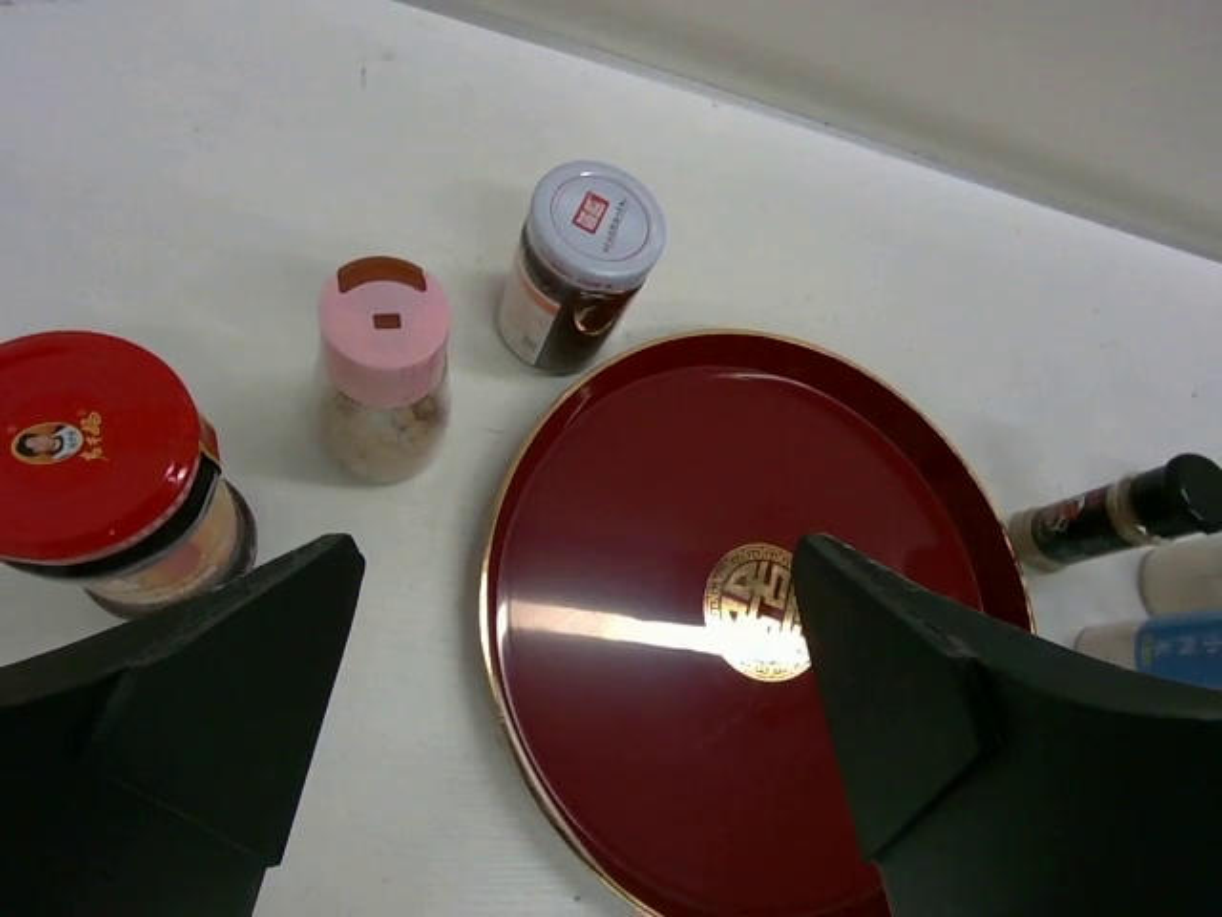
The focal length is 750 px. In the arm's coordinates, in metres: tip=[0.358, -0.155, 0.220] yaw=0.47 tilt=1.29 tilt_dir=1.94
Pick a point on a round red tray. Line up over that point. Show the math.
Round red tray: at (650, 478)
Where the gripper would land: (442, 675)
Offset right in the image: about 0.098 m
Offset up in the image: about 0.103 m
Image right, in the arm's axes = (cos(yaw), sin(yaw)) = (cos(0.47), sin(0.47)) = (0.892, 0.453)
Image up, in the arm's axes = (-sin(yaw), cos(yaw)) = (-0.453, 0.892)
Move = offset right * image right + offset up * image up = 0.098 * (0.892, 0.453) + 0.103 * (-0.453, 0.892) = (0.041, 0.136) m
Target = tip + move = (0.358, -0.155) + (0.041, 0.136) = (0.399, -0.019) m
Length of the move = sqrt(0.041^2 + 0.136^2) = 0.142 m
Already lined up (within 0.02 m)? 0.142 >= 0.02, so no
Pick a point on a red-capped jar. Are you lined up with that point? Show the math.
Red-capped jar: at (96, 469)
Where the gripper would land: (442, 675)
Offset right in the image: about -0.111 m
Offset up in the image: about 0.034 m
Image right, in the arm's axes = (cos(yaw), sin(yaw)) = (cos(0.47), sin(0.47)) = (0.892, 0.453)
Image up, in the arm's axes = (-sin(yaw), cos(yaw)) = (-0.453, 0.892)
Move = offset right * image right + offset up * image up = -0.111 * (0.892, 0.453) + 0.034 * (-0.453, 0.892) = (-0.114, -0.020) m
Target = tip + move = (0.358, -0.155) + (-0.114, -0.020) = (0.244, -0.175) m
Length of the move = sqrt((-0.114)^2 + (-0.020)^2) = 0.116 m
Lined up (within 0.02 m)? 0.116 >= 0.02, so no
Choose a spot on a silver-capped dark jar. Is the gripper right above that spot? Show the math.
Silver-capped dark jar: at (583, 264)
Where the gripper would land: (442, 675)
Offset right in the image: about 0.034 m
Offset up in the image: about 0.157 m
Image right, in the arm's axes = (cos(yaw), sin(yaw)) = (cos(0.47), sin(0.47)) = (0.892, 0.453)
Image up, in the arm's axes = (-sin(yaw), cos(yaw)) = (-0.453, 0.892)
Move = offset right * image right + offset up * image up = 0.034 * (0.892, 0.453) + 0.157 * (-0.453, 0.892) = (-0.041, 0.155) m
Target = tip + move = (0.358, -0.155) + (-0.041, 0.155) = (0.317, 0.000) m
Length of the move = sqrt((-0.041)^2 + 0.155^2) = 0.160 m
Lined up (within 0.02 m)? 0.160 >= 0.02, so no
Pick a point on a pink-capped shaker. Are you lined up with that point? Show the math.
Pink-capped shaker: at (384, 369)
Where the gripper would land: (442, 675)
Offset right in the image: about -0.040 m
Offset up in the image: about 0.089 m
Image right, in the arm's axes = (cos(yaw), sin(yaw)) = (cos(0.47), sin(0.47)) = (0.892, 0.453)
Image up, in the arm's axes = (-sin(yaw), cos(yaw)) = (-0.453, 0.892)
Move = offset right * image right + offset up * image up = -0.040 * (0.892, 0.453) + 0.089 * (-0.453, 0.892) = (-0.076, 0.061) m
Target = tip + move = (0.358, -0.155) + (-0.076, 0.061) = (0.282, -0.094) m
Length of the move = sqrt((-0.076)^2 + 0.061^2) = 0.097 m
Lined up (within 0.02 m)? 0.097 >= 0.02, so no
